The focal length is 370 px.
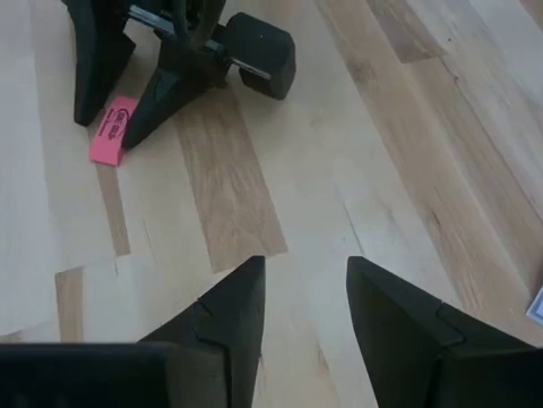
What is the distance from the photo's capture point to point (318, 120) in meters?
0.259

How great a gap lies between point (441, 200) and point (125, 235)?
20.1 centimetres

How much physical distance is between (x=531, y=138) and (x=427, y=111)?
0.249ft

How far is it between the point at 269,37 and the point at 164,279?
0.148 m

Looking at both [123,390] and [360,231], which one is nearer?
[123,390]

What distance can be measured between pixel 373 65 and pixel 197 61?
0.139 m

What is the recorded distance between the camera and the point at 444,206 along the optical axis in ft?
0.780

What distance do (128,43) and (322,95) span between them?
0.142 m

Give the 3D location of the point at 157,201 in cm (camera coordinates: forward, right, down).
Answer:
(23.1, -7.1, -0.2)

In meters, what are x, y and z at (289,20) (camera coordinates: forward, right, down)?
(0.296, 0.014, -0.147)

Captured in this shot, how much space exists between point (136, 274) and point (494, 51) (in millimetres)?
314

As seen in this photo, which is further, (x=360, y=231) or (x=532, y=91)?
(x=532, y=91)

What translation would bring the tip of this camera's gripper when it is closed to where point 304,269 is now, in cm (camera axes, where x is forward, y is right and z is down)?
(10.9, 0.9, 2.0)

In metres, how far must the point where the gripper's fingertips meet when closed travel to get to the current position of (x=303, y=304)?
0.109

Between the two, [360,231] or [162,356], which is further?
[360,231]

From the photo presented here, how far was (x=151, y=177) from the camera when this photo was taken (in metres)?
0.237

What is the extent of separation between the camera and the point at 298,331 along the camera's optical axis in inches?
8.07

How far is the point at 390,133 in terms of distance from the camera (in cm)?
25.8

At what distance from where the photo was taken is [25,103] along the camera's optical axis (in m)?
0.255

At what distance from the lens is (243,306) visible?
0.238 feet

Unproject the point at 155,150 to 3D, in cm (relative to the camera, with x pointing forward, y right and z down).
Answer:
(24.5, -7.7, -3.6)

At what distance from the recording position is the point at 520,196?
0.243 m

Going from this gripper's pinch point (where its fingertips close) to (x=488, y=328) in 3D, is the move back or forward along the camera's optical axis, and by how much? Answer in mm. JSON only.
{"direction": "back", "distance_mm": 44}

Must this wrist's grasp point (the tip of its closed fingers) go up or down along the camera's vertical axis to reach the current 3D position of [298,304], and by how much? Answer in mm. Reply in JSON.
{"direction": "down", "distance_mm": 38}

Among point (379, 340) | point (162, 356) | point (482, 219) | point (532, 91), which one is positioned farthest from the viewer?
point (532, 91)

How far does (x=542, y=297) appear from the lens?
214 mm

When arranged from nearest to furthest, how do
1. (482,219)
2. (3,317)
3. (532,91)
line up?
(3,317) → (482,219) → (532,91)
